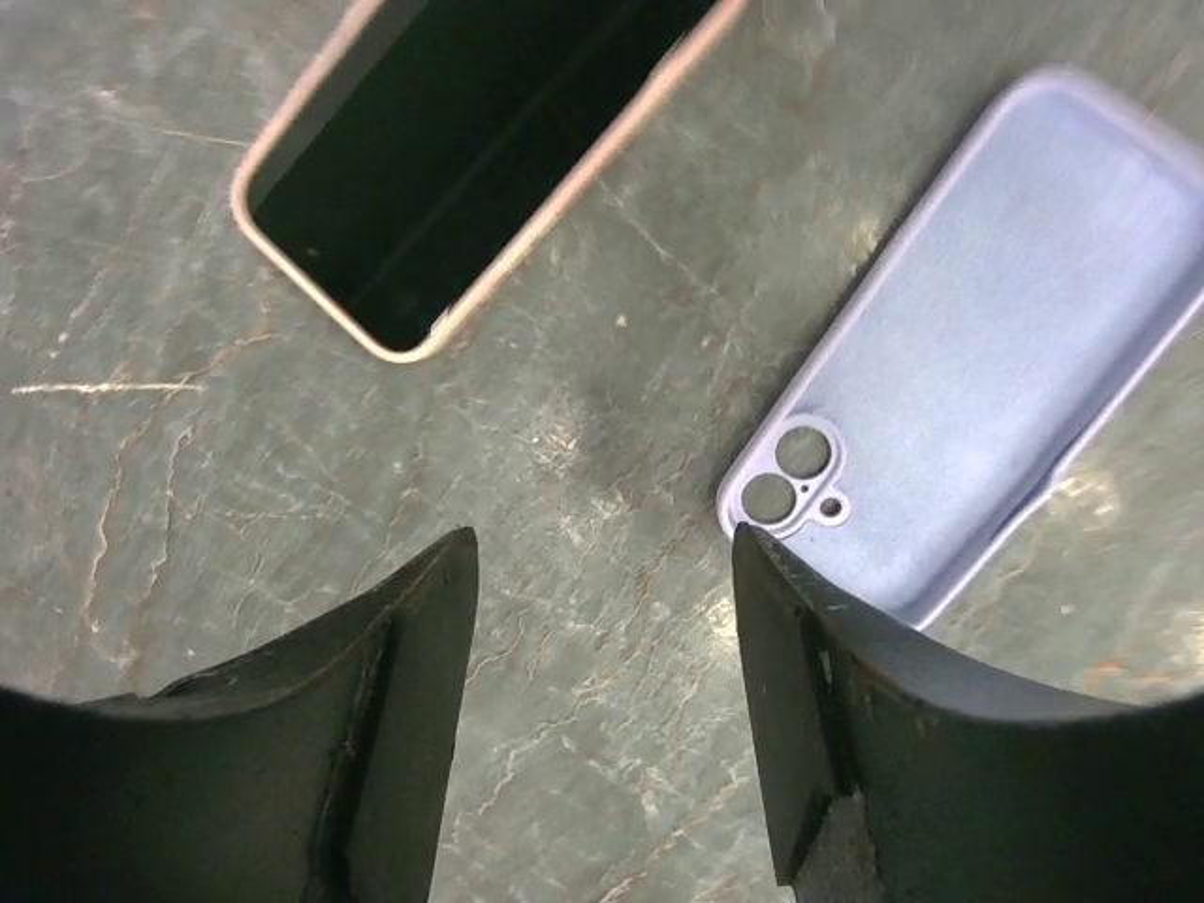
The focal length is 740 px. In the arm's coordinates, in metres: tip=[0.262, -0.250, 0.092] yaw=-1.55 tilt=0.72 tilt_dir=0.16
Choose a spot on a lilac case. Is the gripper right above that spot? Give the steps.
Lilac case: at (1043, 271)
Going straight down, the gripper lands at: (638, 469)
Error right in the picture: about 0.114 m
Error up in the picture: about 0.059 m
Picture right, in the arm's axes = (cos(yaw), sin(yaw)) = (cos(-1.55), sin(-1.55)) = (0.021, -1.000)
Picture up, in the arm's axes = (-sin(yaw), cos(yaw)) = (1.000, 0.021)
Move = error right * picture right + error up * picture up = 0.114 * (0.021, -1.000) + 0.059 * (1.000, 0.021) = (0.061, -0.113) m
Target = tip + move = (0.262, -0.250) + (0.061, -0.113) = (0.323, -0.363) m
Length of the move = sqrt(0.061^2 + (-0.113)^2) = 0.128 m
Lined up (within 0.02 m)? 0.128 >= 0.02, so no
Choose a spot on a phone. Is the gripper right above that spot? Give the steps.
Phone: at (441, 132)
Going straight down, the gripper lands at: (638, 469)
Error right in the picture: about -0.054 m
Error up in the picture: about 0.097 m
Picture right, in the arm's axes = (cos(yaw), sin(yaw)) = (cos(-1.55), sin(-1.55)) = (0.021, -1.000)
Picture up, in the arm's axes = (-sin(yaw), cos(yaw)) = (1.000, 0.021)
Move = error right * picture right + error up * picture up = -0.054 * (0.021, -1.000) + 0.097 * (1.000, 0.021) = (0.096, 0.056) m
Target = tip + move = (0.262, -0.250) + (0.096, 0.056) = (0.358, -0.194) m
Length of the move = sqrt(0.096^2 + 0.056^2) = 0.111 m
Lined up (within 0.02 m)? 0.111 >= 0.02, so no
